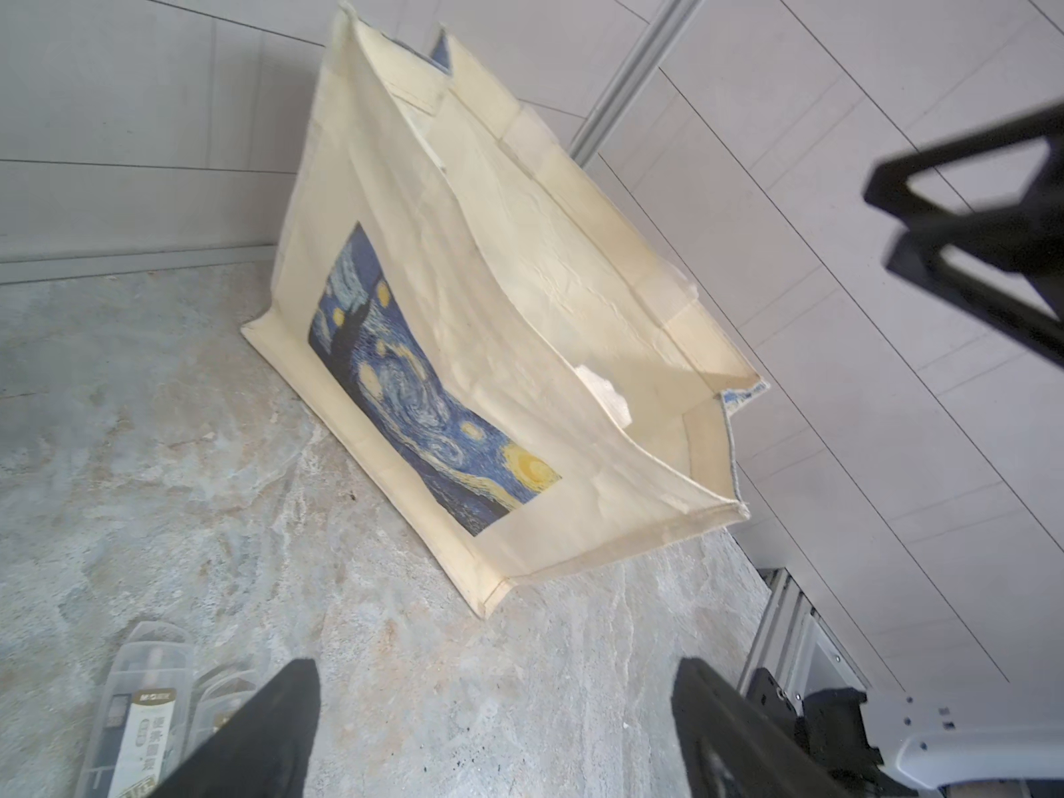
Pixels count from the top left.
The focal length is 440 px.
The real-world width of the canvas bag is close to 13.5 inches.
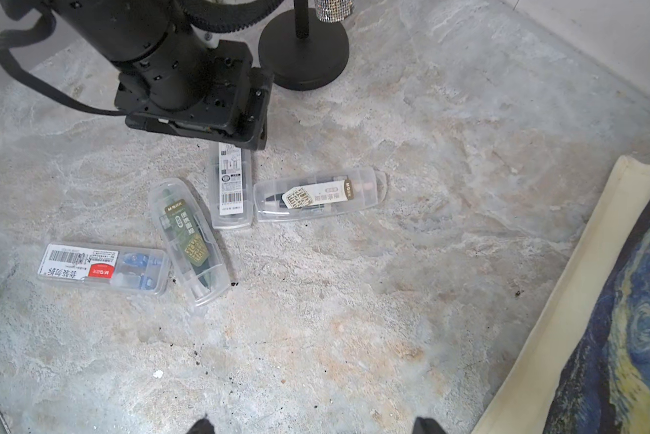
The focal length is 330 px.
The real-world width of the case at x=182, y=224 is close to 1.9 inches.
